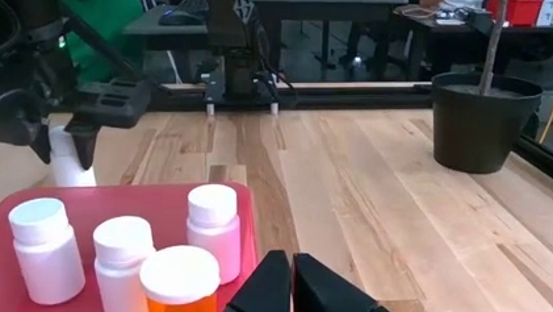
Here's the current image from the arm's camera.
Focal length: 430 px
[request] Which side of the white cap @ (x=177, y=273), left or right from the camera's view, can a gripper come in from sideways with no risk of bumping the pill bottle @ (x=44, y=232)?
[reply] right
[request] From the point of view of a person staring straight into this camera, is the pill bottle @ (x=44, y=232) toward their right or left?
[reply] right
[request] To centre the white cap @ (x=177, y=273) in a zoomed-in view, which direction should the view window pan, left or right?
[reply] left
